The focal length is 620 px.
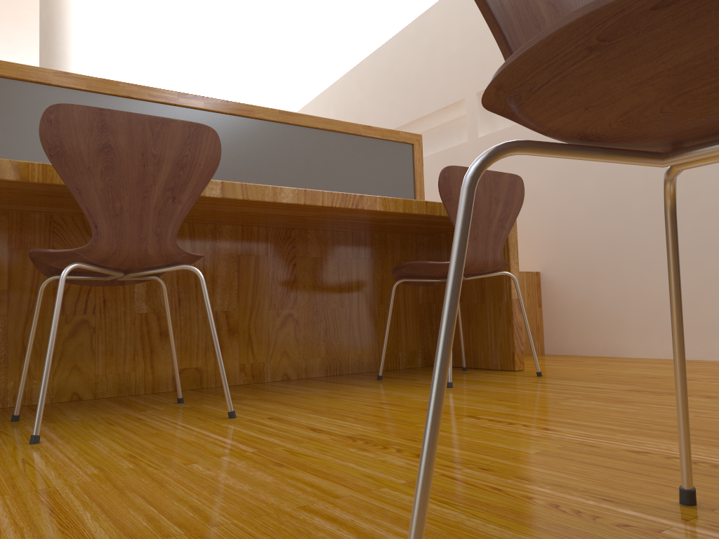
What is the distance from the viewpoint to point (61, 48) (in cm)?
460

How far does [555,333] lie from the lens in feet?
10.1

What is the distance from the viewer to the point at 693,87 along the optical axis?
0.39 meters

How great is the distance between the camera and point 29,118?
1.89 meters

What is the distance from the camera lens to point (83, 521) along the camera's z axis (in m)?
0.72

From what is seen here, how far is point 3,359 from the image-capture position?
5.79 ft

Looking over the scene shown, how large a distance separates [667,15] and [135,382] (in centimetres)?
191

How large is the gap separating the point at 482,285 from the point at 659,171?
3.12 feet

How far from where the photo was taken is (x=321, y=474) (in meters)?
0.90

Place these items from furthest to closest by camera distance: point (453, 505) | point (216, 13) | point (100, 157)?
point (216, 13)
point (100, 157)
point (453, 505)

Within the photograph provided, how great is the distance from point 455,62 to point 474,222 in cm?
202

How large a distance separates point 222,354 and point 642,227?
6.08 ft

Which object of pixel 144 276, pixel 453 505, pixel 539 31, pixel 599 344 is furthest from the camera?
pixel 599 344

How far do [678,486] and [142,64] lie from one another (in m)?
7.33

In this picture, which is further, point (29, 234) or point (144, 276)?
point (29, 234)

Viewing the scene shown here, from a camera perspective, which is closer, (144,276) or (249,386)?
(144,276)

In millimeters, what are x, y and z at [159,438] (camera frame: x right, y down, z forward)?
(-388, 329, 1209)

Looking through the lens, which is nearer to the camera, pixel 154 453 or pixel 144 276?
pixel 154 453

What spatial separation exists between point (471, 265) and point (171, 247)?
1.00 metres

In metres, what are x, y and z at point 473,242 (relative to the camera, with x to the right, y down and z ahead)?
(0.37, -0.09, 2.01)

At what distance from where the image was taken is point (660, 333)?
263 cm

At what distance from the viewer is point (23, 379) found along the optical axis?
151 cm

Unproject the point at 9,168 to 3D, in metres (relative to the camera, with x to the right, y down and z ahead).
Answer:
(-0.79, -0.23, 1.41)
